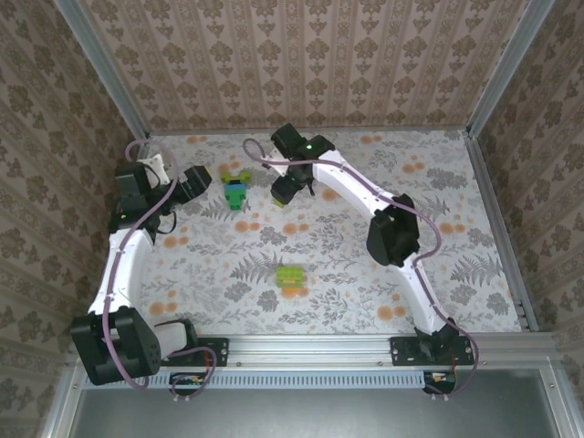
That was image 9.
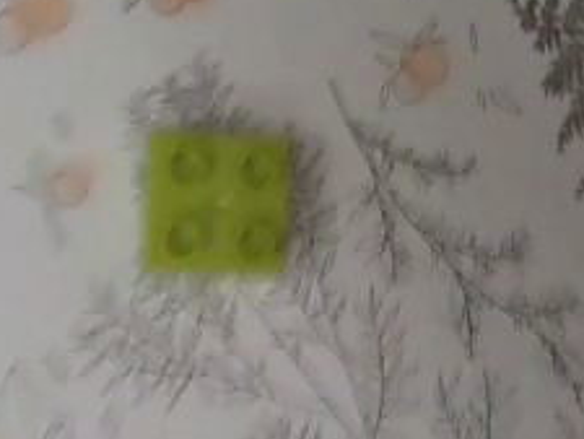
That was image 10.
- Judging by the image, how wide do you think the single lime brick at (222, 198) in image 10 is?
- The real width of the single lime brick at (222, 198) in image 10 is roughly 3.2 centimeters.
